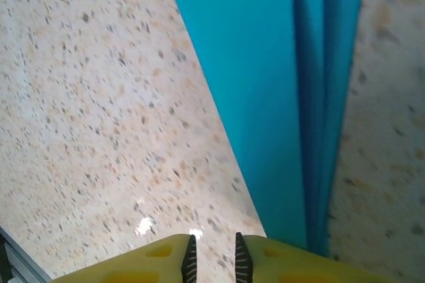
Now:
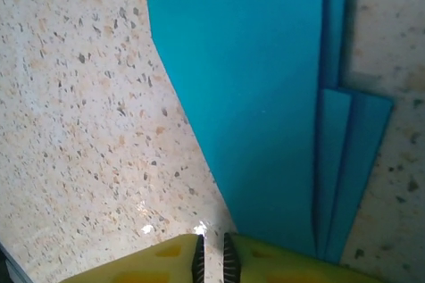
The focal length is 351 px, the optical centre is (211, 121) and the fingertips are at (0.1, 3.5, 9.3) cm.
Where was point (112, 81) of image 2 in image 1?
[113, 34]
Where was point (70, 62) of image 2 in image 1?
[74, 23]
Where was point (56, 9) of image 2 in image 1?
out of view
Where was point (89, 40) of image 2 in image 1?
out of view
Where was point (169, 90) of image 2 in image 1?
[164, 33]
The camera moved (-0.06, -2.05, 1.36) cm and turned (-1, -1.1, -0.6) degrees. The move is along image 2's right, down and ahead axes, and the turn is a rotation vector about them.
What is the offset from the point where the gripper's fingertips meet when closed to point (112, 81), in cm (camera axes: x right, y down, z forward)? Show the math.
Same point in image 1: (113, 34)
Lens distortion: small
With the camera's turn undone = (113, 34) rotated by (1, 1.1, 0.6) degrees = (121, 27)
Disparity in y = 27 - 81 = -54 px
Pixels from centre = 27 - 121 = -94 px
Depth = (focal length * move down - pixels from centre * move ahead) / disparity = (351 * (-2.05) - (-94) * 1.36) / (-54) = (-719.55 - (-127.84)) / (-54) = -591.71 / (-54) = 11.0 cm
Right of the camera = (x - centre x) * depth / focal length = (112 - 211) * 11.0 / 351 = -3.1 cm
Down from the camera = (y - centre y) * depth / focal length = (81 - 121) * 11.0 / 351 = -1.3 cm
Offset = (right, down, depth) - fingertips = (-3.1, -1.3, 11.0) - (0.1, 3.5, 9.3) = (-3.2, -4.8, 1.7) cm
Would closing now pinch that exact spot? no
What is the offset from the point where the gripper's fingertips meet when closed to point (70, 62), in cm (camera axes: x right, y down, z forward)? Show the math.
Same point in image 1: (74, 23)
Lens distortion: small
With the camera's turn undone = (74, 23) rotated by (1, 1.1, 0.6) degrees = (82, 16)
Disparity in y = 16 - 62 = -46 px
Pixels from centre = 16 - 121 = -105 px
Depth = (focal length * move down - pixels from centre * move ahead) / disparity = (351 * (-2.05) - (-105) * 1.36) / (-46) = (-719.55 - (-142.8)) / (-46) = -576.75 / (-46) = 12.5 cm
Right of the camera = (x - centre x) * depth / focal length = (70 - 211) * 12.5 / 351 = -5.0 cm
Down from the camera = (y - centre y) * depth / focal length = (62 - 121) * 12.5 / 351 = -2.1 cm
Offset = (right, down, depth) - fingertips = (-5.0, -2.1, 12.5) - (0.1, 3.5, 9.3) = (-5.1, -5.6, 3.2) cm
Would closing now pinch that exact spot? no
